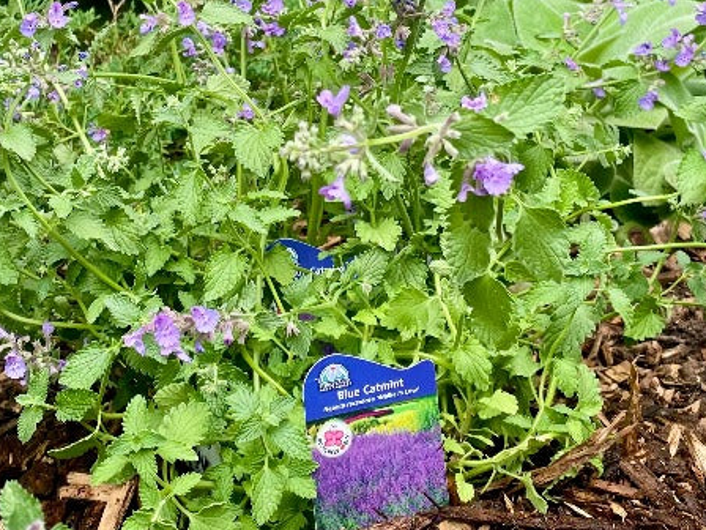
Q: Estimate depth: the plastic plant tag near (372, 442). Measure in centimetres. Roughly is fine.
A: 119
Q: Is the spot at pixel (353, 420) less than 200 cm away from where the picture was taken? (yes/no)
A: Yes
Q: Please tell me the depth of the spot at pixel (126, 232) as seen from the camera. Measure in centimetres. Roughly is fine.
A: 118
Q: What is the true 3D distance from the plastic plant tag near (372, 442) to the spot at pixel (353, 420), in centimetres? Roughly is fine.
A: 2
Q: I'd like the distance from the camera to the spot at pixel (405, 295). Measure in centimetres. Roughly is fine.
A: 117
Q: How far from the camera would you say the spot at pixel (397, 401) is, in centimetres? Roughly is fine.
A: 118
